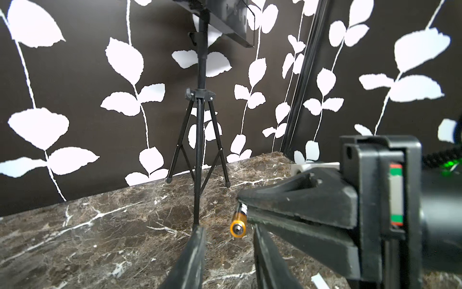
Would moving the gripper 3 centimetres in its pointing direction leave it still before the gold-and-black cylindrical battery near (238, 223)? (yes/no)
no

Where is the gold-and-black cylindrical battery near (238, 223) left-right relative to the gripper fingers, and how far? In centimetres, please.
right: 0.8 centimetres

